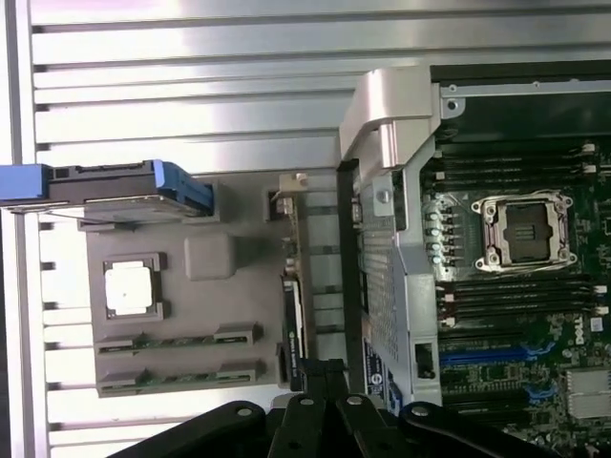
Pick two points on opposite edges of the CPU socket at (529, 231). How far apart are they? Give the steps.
Real span ≈ 8.3 cm
Edges: (484, 235), (567, 229)
Apparent span = √((567 - 484)² + (235 - 229)²) = 83 px
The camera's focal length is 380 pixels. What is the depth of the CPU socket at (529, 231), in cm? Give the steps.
Distance = focal length × real span / apparent span = 380 × 8.3 / 83 = 38.0 cm
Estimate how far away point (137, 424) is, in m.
0.370
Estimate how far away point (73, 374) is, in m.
0.370
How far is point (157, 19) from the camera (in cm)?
38.3
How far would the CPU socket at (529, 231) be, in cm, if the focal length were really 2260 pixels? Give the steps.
Distance = focal length × real span / apparent span = 2260 × 8.3 / 83 = 226.0 cm
